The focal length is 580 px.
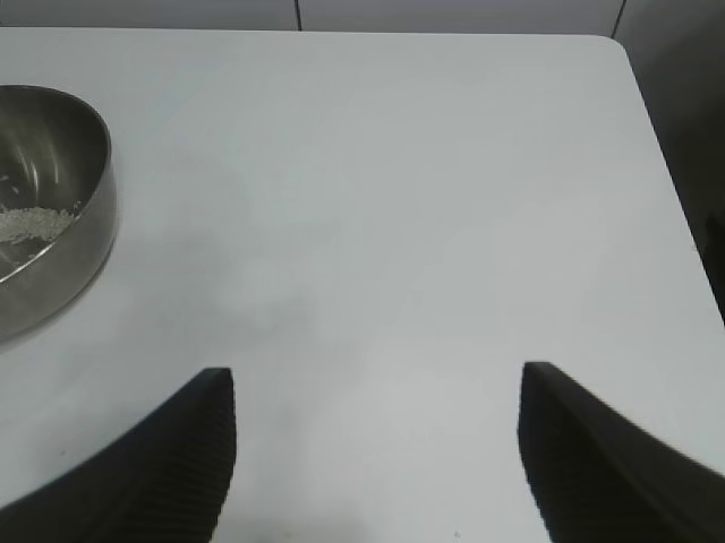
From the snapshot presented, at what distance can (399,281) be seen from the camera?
41.5 centimetres

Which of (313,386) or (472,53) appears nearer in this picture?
(313,386)

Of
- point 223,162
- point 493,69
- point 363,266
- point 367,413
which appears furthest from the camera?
point 493,69

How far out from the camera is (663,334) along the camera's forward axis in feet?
1.295

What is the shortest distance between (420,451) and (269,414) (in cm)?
9.4

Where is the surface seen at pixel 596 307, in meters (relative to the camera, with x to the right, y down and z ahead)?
(0.160, 0.033, 0.405)

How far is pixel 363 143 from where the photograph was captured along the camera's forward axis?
50.7 centimetres

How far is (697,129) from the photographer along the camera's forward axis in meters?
0.782

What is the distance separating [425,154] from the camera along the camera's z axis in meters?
0.500

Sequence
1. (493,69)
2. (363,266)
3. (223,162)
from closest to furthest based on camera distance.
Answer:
(363,266) < (223,162) < (493,69)

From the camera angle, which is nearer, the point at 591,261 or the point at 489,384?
the point at 489,384

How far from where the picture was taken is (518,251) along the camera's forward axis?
0.434 meters

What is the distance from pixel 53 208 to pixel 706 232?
0.830 meters

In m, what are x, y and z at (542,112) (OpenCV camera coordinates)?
(0.161, -0.134, 0.535)

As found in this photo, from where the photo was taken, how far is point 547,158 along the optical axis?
0.498m

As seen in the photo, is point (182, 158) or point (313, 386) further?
point (182, 158)

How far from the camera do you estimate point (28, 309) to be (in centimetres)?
35.7

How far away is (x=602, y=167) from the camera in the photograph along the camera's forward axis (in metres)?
0.492

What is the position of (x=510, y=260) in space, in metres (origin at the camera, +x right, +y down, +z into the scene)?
(0.106, 0.001, 0.429)

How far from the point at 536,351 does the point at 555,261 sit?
0.260ft

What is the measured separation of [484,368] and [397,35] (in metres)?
0.393

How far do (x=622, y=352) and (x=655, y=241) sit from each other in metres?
0.108
